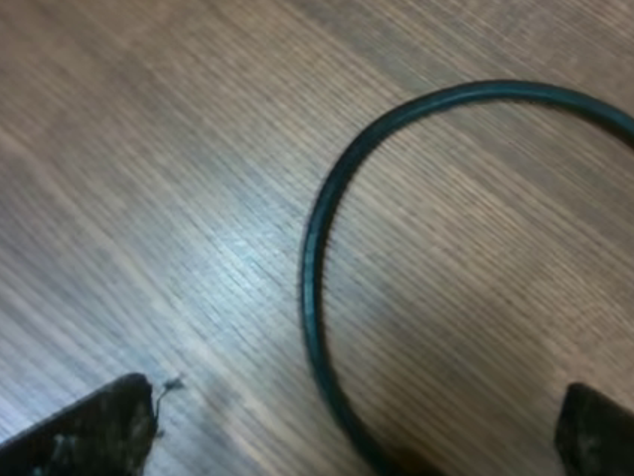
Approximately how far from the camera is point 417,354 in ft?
0.450

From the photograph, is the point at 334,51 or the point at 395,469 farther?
the point at 334,51

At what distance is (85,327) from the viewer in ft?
0.464

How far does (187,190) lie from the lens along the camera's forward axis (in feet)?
0.486

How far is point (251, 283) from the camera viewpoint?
0.142 m

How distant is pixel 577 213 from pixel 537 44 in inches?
2.32

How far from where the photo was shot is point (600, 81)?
15.2 cm

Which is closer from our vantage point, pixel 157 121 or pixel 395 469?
pixel 395 469

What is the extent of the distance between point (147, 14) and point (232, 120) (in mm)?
46

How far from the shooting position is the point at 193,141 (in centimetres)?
15.1

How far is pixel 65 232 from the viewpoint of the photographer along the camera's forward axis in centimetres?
14.7

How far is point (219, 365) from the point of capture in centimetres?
13.8

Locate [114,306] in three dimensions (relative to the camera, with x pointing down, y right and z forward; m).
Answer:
(0.019, -0.057, 0.142)

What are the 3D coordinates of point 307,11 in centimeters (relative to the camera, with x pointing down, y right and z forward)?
(-7.4, -0.3, 15.9)

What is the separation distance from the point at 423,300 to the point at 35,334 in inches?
4.30

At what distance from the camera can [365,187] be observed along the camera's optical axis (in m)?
0.147

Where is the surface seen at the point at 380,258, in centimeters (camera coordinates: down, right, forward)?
(0.6, 1.9, 14.3)

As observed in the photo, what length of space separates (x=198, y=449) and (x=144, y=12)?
13.4cm

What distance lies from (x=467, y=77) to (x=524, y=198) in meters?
0.044

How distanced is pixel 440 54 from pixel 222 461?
0.139 m
